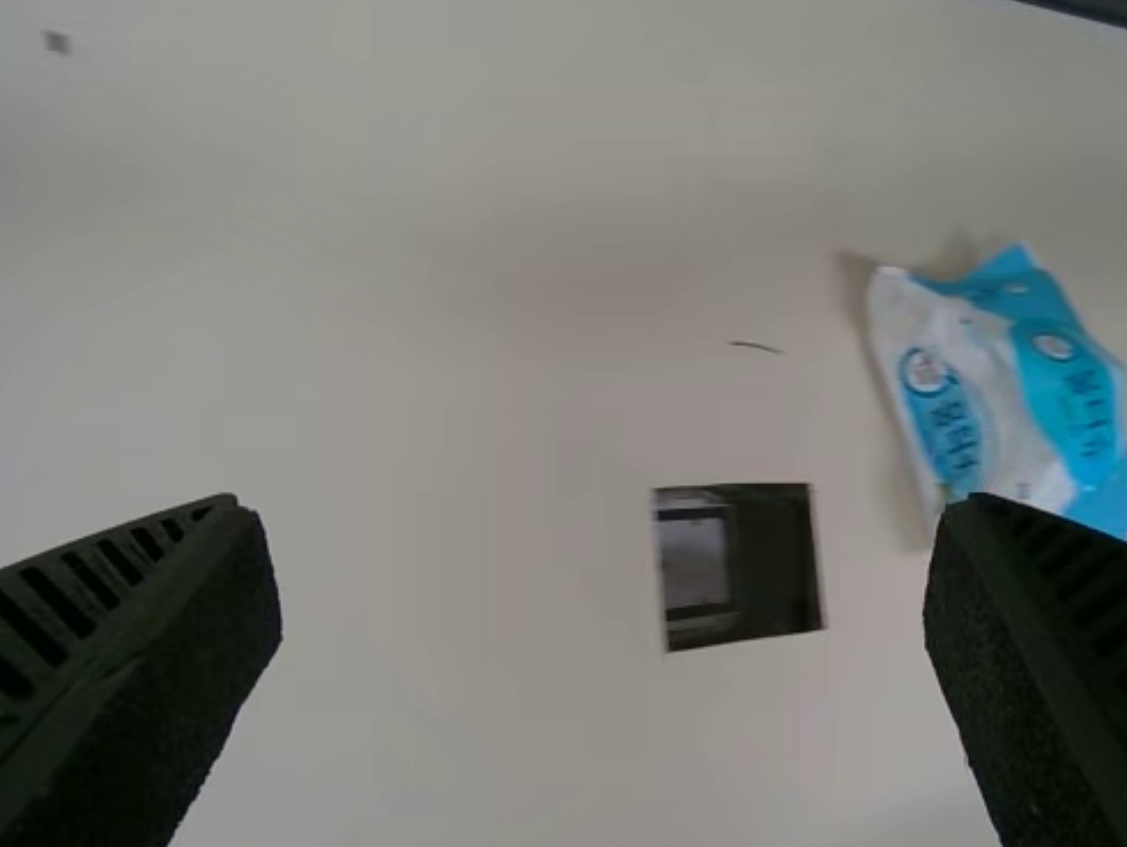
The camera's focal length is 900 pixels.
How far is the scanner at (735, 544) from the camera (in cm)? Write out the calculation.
Real size ≈ 6.2 cm
Edge pixels: (730, 483), (744, 641)
Size in the image = √((744 − 730)² + (641 − 483)²) = 159 px
Depth = focal length × real size / size in the image = 900 × 6.2 / 159 = 35.1 cm
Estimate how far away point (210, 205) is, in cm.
29.2
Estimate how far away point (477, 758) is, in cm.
29.9
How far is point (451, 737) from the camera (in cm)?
29.7
